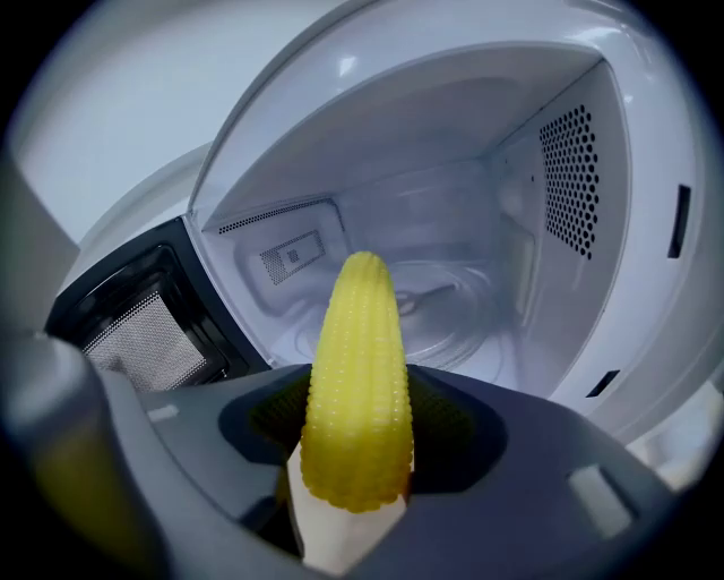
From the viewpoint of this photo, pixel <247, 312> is 19.4 cm away.
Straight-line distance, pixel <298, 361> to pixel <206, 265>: 15.6 cm.
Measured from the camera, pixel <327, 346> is 8.5 cm away.
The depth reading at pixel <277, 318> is 23.4 cm.
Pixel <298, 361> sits 18.5 cm from the camera.
